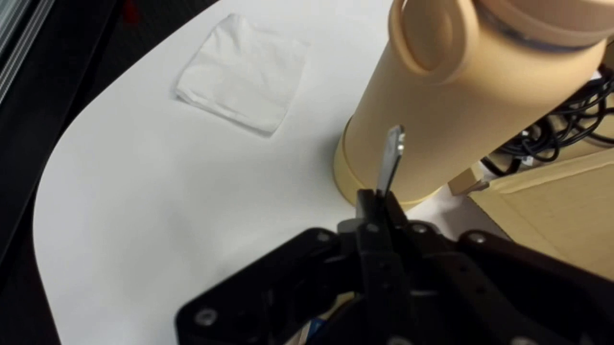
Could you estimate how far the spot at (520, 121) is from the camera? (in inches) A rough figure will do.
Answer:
~6 in
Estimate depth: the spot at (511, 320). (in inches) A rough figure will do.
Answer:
~3 in
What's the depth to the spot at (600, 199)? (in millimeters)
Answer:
~282 mm
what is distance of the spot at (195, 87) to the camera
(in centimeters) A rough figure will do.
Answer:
~34 cm
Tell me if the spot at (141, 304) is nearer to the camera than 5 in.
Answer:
no
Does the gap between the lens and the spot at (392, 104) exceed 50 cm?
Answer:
no
